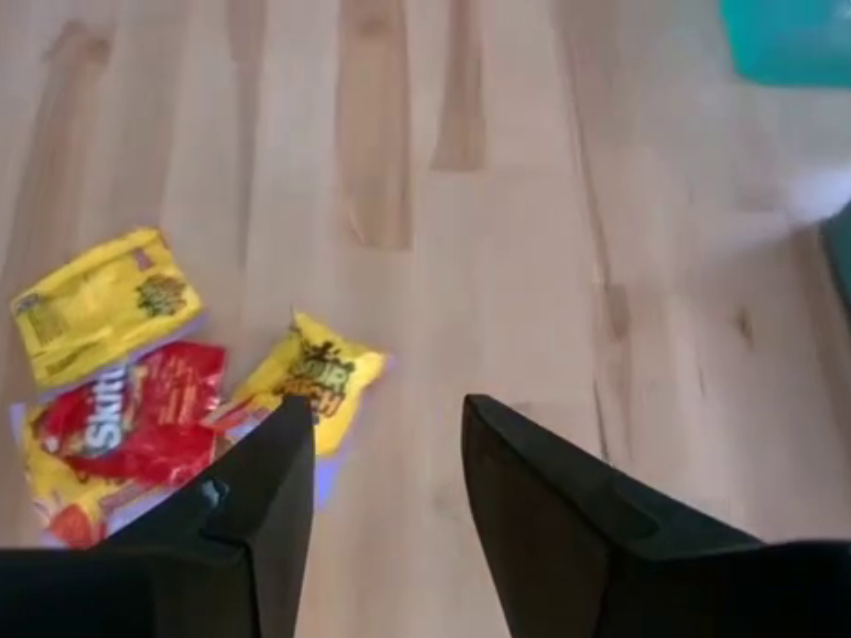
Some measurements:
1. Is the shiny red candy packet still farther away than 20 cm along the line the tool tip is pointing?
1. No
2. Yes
1
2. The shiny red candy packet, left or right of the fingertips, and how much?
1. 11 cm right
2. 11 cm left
2
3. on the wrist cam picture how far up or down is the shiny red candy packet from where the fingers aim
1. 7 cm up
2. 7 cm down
2
